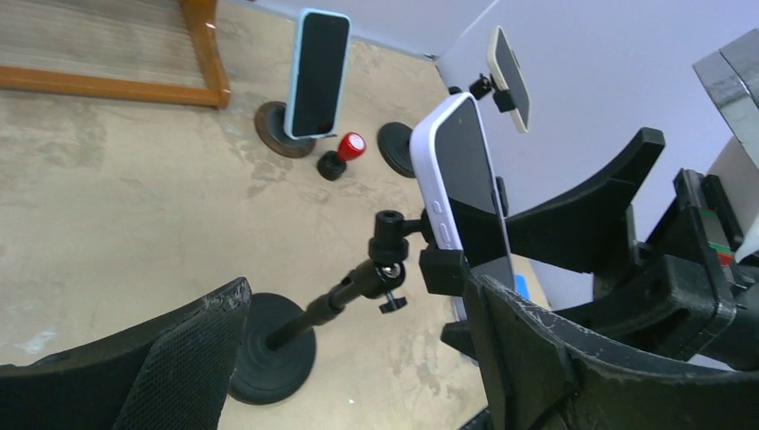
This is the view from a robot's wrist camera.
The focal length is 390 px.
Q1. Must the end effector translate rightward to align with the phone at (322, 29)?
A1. No

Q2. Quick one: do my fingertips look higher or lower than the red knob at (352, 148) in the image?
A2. Lower

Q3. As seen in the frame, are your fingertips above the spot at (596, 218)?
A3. No

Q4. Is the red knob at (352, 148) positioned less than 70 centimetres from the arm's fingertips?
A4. Yes

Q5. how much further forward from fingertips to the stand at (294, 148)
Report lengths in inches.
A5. 13.9 inches

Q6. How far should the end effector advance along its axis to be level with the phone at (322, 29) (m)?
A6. 0.370 metres

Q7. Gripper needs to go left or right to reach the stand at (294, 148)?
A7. Left

